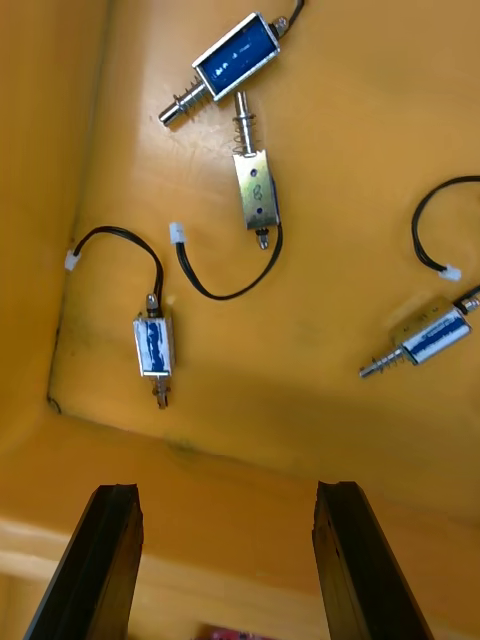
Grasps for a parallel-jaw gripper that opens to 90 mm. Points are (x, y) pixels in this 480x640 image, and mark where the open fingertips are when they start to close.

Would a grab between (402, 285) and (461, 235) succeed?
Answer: Yes

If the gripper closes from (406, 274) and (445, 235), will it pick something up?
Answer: Yes

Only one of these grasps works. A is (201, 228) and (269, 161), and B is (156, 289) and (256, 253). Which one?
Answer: B

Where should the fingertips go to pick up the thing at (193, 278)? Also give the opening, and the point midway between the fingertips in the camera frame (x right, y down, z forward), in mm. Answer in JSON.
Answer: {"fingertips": [[168, 267], [224, 243]], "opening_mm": 27, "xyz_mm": [-15, -24, 175]}

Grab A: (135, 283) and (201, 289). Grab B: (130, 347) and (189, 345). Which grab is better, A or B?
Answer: B

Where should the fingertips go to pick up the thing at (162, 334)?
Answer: [[123, 354], [198, 349]]

